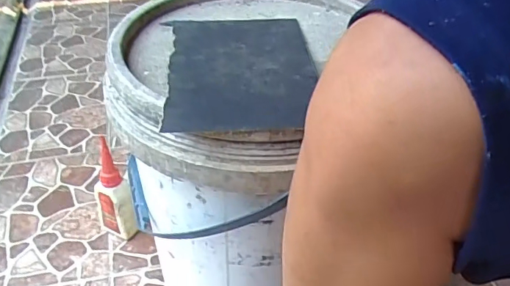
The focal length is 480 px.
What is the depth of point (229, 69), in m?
0.463
